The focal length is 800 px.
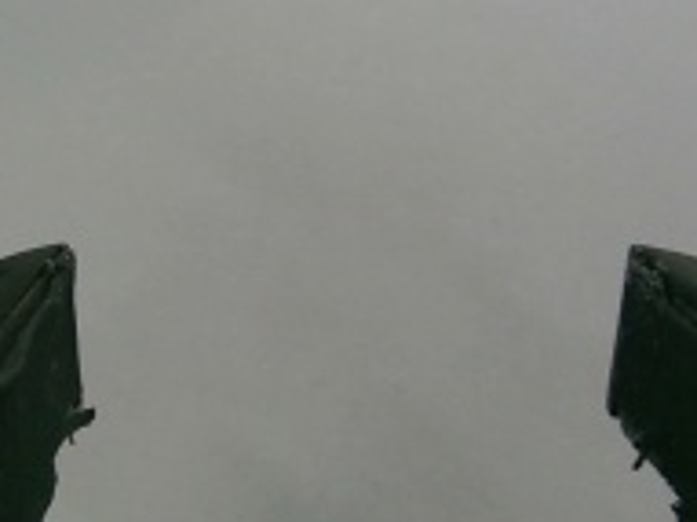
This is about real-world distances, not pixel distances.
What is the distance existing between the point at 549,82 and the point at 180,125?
4.34 inches

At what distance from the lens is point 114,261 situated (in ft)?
0.622

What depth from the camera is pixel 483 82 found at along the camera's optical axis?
239 mm

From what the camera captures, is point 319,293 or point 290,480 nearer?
point 290,480

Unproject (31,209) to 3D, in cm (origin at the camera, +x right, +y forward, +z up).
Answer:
(-8.1, 19.5, 1.3)

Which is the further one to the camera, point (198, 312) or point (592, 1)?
point (592, 1)

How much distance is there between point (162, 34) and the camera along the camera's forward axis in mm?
237

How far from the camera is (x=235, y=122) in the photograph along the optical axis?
220 mm

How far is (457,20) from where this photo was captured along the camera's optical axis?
0.255 meters

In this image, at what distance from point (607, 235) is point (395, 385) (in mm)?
73

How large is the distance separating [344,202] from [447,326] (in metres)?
0.043

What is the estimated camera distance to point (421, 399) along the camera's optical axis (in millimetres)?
179

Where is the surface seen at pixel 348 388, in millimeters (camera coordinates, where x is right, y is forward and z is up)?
(0, 178, -28)

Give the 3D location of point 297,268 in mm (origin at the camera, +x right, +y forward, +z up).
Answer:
(-13, 195, -2)

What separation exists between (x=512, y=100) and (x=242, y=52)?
8.1cm

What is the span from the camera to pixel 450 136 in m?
0.226

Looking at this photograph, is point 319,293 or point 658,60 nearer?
point 319,293

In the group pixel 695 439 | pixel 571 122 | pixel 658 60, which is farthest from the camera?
pixel 658 60

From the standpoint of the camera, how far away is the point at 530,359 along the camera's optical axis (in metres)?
0.188

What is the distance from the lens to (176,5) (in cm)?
24.5

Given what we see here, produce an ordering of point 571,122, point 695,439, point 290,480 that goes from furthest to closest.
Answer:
point 571,122, point 290,480, point 695,439
